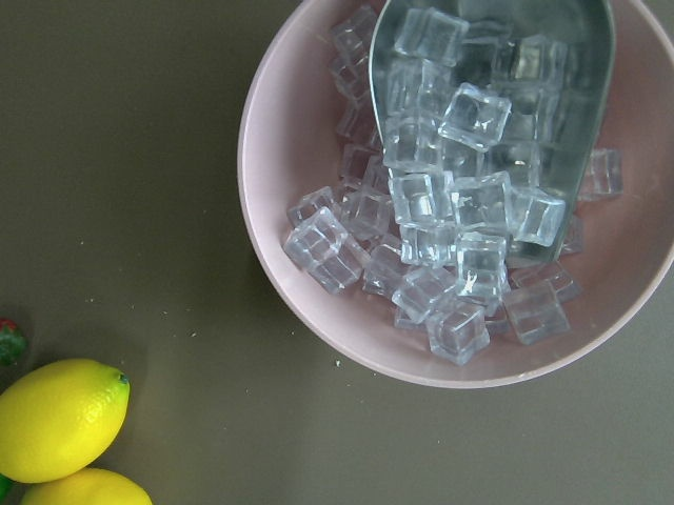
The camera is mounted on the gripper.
**Question:** Camera distance of the pink ice bowl @ (317, 264)?
**Answer:** Approx. 25.1 centimetres

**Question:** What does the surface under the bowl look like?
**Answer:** It is a plain, smooth, grey-brown surface with a few small specks on it.

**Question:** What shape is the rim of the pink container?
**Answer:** The rim is round.

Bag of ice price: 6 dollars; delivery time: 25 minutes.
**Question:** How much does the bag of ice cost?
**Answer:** 6 dollars

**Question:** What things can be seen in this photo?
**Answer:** There is a pink bowl of clear ice cubes with a metal scoop, two yellow lemons, and part of a small red and green item at the left edge.

